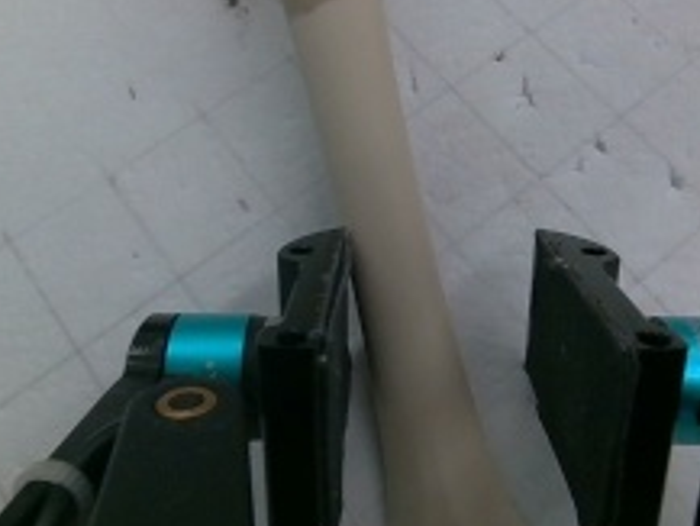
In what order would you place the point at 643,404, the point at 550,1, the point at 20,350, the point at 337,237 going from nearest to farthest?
1. the point at 643,404
2. the point at 337,237
3. the point at 20,350
4. the point at 550,1

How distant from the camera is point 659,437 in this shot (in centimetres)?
6.9

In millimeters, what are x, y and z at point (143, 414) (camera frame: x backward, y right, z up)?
(-65, -19, -14)

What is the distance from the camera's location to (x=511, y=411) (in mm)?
94

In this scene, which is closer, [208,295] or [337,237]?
[337,237]

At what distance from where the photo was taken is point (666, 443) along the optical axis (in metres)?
0.069

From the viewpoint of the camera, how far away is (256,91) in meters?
0.126

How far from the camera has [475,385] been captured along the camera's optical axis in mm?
93

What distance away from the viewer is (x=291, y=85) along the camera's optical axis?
4.97 inches

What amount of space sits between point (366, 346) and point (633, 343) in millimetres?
38

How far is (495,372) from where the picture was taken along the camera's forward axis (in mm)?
98

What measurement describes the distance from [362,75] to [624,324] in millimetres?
71

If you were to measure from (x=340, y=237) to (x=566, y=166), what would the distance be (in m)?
0.049

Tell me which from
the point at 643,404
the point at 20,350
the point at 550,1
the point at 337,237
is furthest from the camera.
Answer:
the point at 550,1

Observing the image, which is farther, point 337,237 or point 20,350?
point 20,350

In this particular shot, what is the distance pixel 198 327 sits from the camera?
0.079 m

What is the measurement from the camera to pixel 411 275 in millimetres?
104

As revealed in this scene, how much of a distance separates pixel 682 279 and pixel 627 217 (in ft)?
0.043

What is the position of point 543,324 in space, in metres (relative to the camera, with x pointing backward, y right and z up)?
(-0.089, 0.025, -0.008)

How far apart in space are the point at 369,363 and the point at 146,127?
0.202 feet

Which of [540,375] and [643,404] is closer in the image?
[643,404]

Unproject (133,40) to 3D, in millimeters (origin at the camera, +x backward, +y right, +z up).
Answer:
(-131, -40, 42)

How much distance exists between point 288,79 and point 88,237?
45 mm
